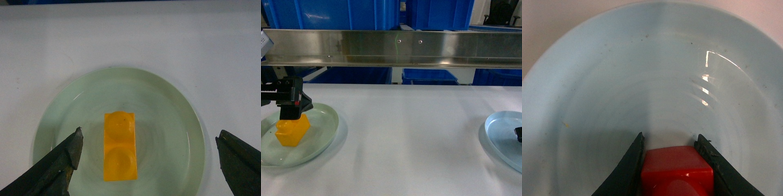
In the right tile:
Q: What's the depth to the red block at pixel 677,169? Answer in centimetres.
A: 7.1
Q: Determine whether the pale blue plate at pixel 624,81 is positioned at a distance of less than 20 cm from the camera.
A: yep
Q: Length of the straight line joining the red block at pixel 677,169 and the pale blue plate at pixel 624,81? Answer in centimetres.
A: 6.5
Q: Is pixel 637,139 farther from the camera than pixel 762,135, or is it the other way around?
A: pixel 762,135
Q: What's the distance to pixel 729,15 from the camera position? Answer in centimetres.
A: 9.6
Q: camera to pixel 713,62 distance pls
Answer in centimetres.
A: 10.9
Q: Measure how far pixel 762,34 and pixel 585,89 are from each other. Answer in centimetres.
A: 11.5
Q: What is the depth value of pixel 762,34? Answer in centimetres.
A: 9.5
